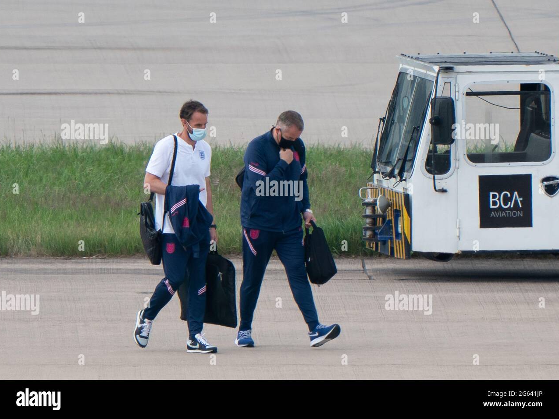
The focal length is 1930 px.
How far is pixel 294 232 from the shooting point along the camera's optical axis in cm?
1430

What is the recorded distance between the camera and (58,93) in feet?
147

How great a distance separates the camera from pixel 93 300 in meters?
18.2

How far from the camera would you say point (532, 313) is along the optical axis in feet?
56.4

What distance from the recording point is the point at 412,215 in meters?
20.0

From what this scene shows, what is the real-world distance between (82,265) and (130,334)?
23.6ft

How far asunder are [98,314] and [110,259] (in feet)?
21.3

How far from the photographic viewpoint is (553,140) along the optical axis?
2017cm

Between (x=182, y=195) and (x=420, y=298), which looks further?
(x=420, y=298)

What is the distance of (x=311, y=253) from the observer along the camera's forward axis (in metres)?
14.4

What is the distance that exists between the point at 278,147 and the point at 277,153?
0.18 feet

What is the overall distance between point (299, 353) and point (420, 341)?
129 centimetres

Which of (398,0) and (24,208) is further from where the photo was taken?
(398,0)

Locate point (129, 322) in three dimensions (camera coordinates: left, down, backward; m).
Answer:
(1.26, 0.95, -16.30)

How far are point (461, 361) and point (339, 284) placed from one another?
653 centimetres

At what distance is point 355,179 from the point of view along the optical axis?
30594 millimetres

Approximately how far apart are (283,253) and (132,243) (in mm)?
9827

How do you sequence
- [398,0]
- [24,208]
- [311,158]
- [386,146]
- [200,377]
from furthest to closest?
[398,0] → [311,158] → [24,208] → [386,146] → [200,377]

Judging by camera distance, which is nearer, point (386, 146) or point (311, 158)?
point (386, 146)

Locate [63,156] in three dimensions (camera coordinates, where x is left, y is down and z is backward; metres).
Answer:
(3.71, -0.91, -33.09)

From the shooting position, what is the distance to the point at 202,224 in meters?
13.6

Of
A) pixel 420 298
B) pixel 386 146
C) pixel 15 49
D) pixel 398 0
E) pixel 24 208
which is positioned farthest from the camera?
pixel 398 0

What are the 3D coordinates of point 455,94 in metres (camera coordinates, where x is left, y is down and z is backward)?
(-1.83, -1.20, -20.06)
